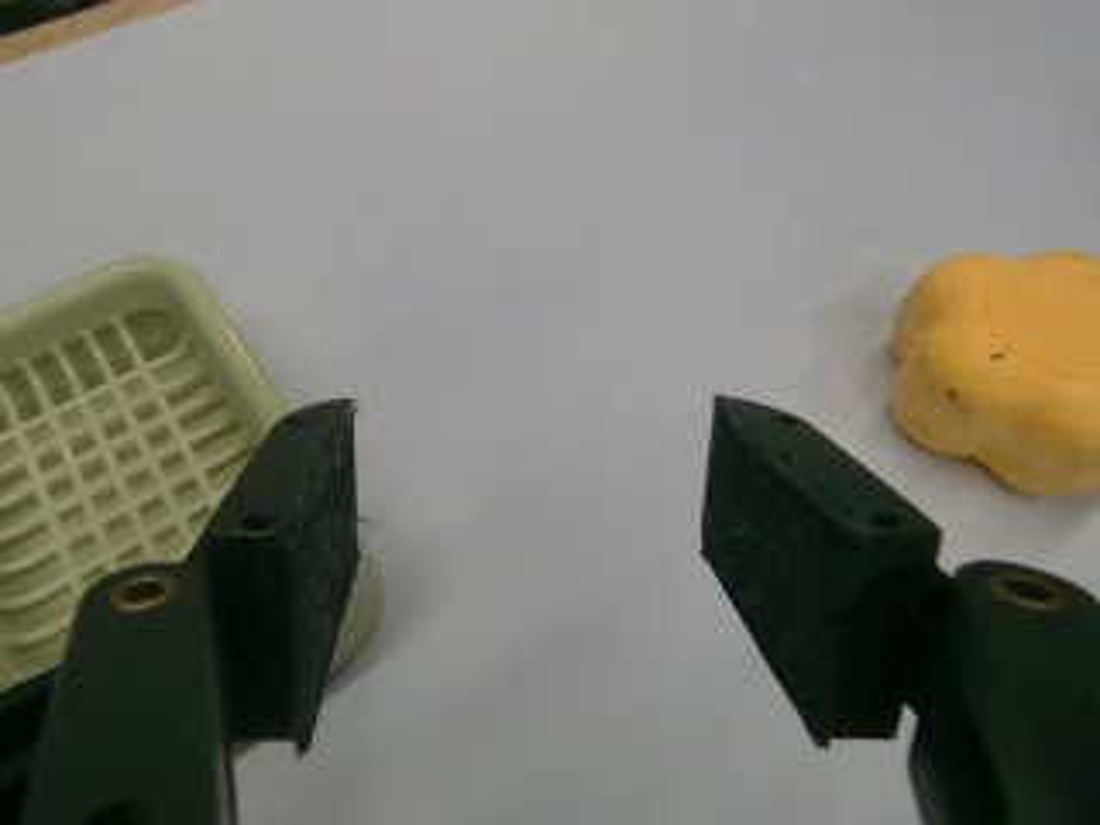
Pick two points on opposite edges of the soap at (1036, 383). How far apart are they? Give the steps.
Actual size ≈ 6.1 cm
Endpoints: (1036, 256), (1036, 493)
Size in pixels = 493 − 256 = 237 px
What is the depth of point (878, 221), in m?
0.246
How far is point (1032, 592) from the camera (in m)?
0.067
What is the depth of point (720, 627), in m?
0.172
